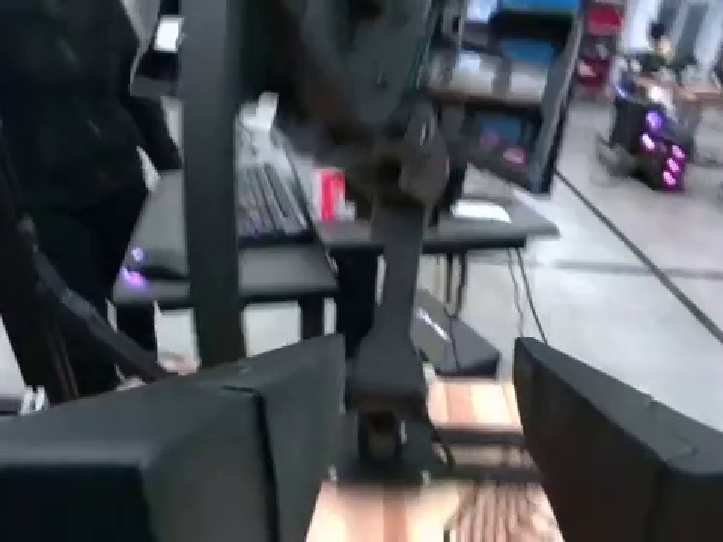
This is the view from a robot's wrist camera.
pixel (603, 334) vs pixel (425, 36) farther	pixel (603, 334)
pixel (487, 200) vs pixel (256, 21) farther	pixel (487, 200)
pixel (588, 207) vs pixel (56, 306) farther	pixel (588, 207)
